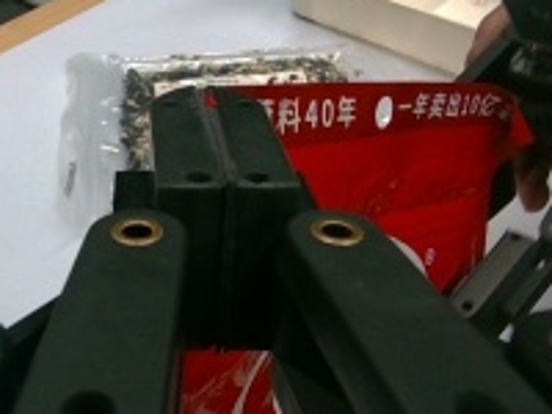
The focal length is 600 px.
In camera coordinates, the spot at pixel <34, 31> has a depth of 56cm.
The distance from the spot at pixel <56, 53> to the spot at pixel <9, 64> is 4cm.
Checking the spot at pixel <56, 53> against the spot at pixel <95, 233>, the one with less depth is the spot at pixel <95, 233>.
